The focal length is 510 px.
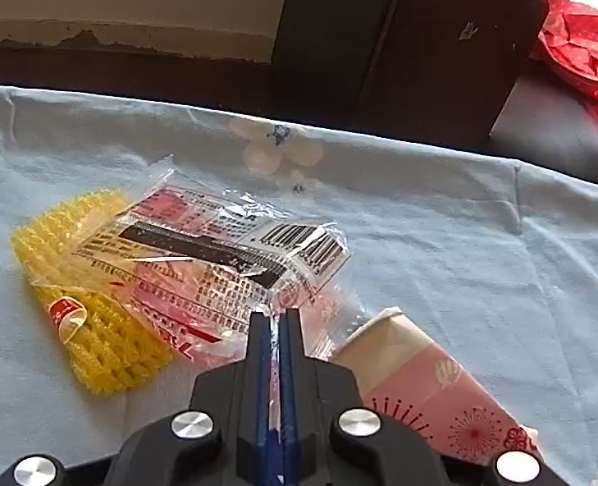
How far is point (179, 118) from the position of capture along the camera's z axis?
245 millimetres

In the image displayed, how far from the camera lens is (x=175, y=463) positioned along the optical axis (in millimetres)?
70

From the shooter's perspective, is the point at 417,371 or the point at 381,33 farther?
the point at 381,33

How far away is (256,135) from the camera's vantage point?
0.829ft

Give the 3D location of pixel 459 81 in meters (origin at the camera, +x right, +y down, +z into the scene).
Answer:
(0.185, -0.180, 0.536)

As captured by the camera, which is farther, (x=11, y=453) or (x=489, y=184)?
(x=489, y=184)

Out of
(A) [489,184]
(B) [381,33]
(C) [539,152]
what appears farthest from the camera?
(C) [539,152]

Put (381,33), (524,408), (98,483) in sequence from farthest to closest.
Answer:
(381,33), (524,408), (98,483)

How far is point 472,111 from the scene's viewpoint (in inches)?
22.39

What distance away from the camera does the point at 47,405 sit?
15.3 cm

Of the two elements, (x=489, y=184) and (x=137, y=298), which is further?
(x=489, y=184)

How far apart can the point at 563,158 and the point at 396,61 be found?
0.308 meters

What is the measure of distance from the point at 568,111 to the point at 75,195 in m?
0.758

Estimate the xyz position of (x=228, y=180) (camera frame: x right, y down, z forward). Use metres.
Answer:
(-0.034, -0.030, 0.243)

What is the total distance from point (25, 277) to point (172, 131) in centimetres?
10.4

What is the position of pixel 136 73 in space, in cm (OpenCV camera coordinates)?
(-39.7, -41.1, 114.4)

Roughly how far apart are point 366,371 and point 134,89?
3.611 feet

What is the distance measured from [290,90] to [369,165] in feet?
2.381

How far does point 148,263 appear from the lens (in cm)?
15.1

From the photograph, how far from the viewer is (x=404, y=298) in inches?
8.84

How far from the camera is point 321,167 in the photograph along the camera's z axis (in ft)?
0.847

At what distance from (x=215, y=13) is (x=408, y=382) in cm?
120.7

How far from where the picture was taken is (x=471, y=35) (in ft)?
1.620
